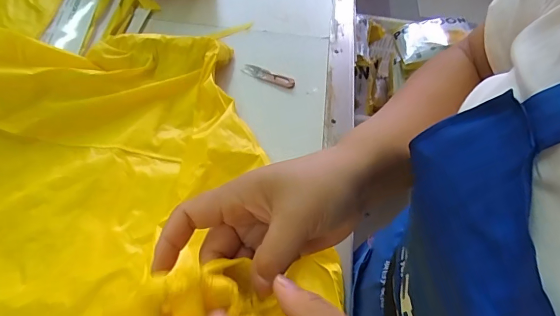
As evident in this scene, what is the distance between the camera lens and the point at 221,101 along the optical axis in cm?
62.7

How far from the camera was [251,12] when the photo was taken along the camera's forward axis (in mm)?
831

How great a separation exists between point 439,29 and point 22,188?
1.69 meters

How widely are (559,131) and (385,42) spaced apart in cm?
175.4

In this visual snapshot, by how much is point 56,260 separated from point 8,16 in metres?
0.43

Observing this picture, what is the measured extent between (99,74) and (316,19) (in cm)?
47.6

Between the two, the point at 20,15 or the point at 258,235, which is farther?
the point at 20,15

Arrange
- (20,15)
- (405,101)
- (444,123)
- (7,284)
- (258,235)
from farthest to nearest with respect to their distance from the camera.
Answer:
(20,15)
(7,284)
(405,101)
(258,235)
(444,123)

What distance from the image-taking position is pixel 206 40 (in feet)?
2.27

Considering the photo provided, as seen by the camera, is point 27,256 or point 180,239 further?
point 27,256

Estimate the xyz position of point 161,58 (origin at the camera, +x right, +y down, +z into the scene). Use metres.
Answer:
(-0.206, -0.171, 0.673)

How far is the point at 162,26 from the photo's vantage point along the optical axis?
81.3 cm

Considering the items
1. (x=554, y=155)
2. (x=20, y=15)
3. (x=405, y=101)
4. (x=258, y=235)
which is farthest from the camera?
(x=20, y=15)

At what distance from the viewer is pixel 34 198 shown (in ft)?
1.68

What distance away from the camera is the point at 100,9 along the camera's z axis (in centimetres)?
71.1

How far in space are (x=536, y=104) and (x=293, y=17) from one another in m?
0.73

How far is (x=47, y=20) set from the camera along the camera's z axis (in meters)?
0.68

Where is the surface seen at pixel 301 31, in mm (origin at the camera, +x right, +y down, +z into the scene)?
(45, -267, 827)

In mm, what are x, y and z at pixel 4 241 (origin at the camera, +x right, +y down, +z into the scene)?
(-350, 106, 482)

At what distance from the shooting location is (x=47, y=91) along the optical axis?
0.57 m

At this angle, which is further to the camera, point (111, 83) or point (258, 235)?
point (111, 83)

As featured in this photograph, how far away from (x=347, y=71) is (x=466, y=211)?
58.1cm

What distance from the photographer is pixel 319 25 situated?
2.750ft
